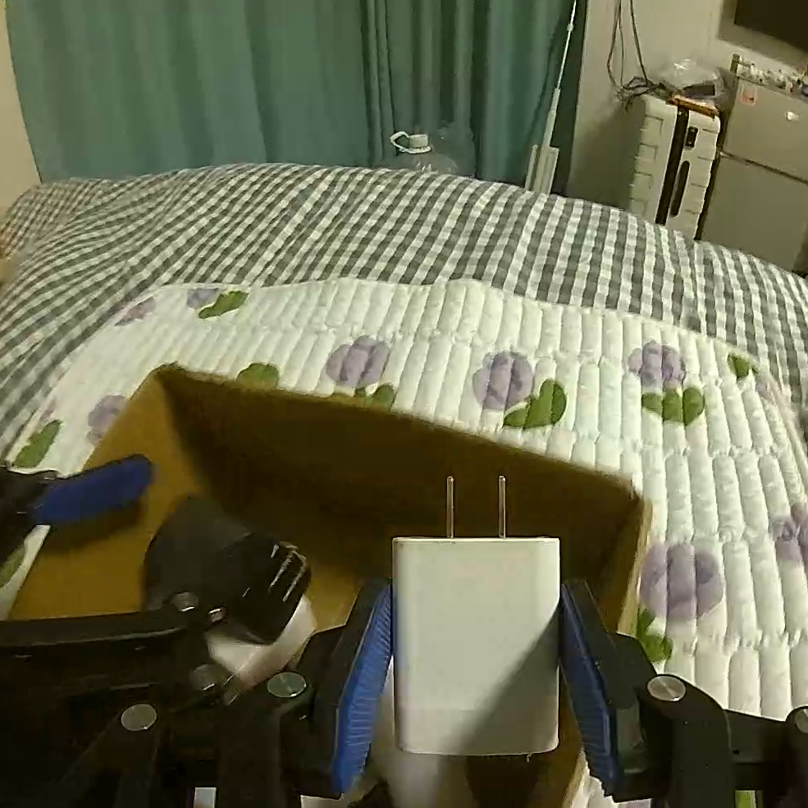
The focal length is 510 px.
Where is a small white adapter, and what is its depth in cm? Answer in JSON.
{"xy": [474, 602], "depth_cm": 11.0}
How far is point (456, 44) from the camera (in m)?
1.595
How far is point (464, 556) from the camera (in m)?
0.113
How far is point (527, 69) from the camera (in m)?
1.642
